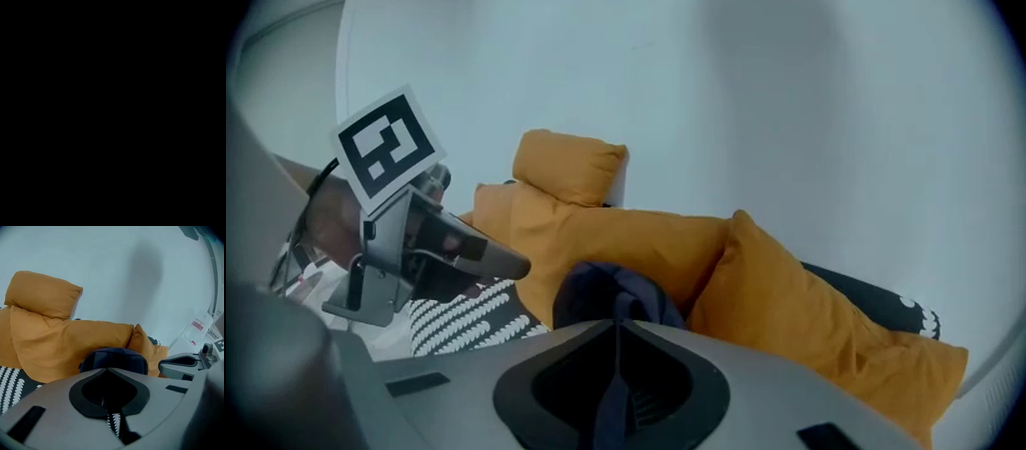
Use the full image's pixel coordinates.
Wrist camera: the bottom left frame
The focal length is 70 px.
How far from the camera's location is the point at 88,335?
0.199 meters

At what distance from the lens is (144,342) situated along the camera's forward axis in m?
0.268

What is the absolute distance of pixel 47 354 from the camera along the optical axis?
0.466 feet

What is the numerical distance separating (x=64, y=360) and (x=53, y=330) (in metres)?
0.101

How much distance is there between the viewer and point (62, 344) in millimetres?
161

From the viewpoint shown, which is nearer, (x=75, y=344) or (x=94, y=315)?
(x=75, y=344)

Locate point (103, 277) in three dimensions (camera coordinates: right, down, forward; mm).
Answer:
(-32, -267, 229)

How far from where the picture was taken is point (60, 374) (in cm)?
18.6

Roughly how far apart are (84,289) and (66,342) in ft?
0.804

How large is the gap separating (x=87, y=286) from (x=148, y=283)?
0.330 m

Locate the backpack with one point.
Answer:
(115, 359)

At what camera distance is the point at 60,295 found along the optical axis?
16.4cm

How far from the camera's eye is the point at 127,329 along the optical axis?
28.4 centimetres

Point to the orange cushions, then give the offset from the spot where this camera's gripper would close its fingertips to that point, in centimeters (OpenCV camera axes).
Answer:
(73, 344), offset (-10.7, -3.2, 6.5)

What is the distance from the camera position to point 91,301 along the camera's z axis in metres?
0.285

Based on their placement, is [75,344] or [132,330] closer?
[75,344]

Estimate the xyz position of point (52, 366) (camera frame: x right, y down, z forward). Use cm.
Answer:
(-19.4, 9.6, 15.8)

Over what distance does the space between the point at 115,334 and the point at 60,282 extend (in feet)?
0.972

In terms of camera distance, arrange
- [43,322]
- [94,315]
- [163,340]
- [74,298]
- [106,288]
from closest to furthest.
[43,322]
[74,298]
[106,288]
[94,315]
[163,340]
